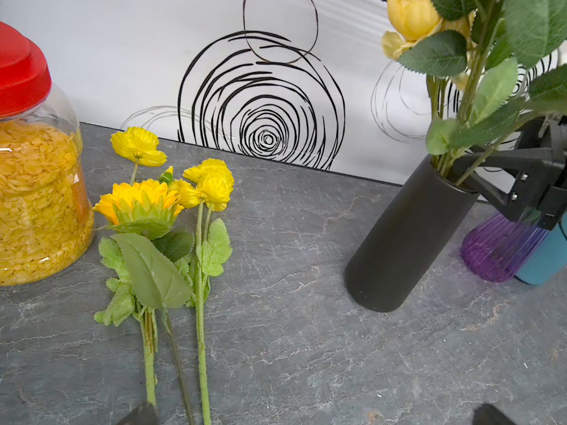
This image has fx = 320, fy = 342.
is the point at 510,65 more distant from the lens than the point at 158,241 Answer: No.
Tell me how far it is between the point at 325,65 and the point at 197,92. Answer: 225 mm.
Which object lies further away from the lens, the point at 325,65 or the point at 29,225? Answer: The point at 325,65.
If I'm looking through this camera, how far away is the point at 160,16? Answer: 515 mm.
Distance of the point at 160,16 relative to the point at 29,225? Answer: 347 mm.
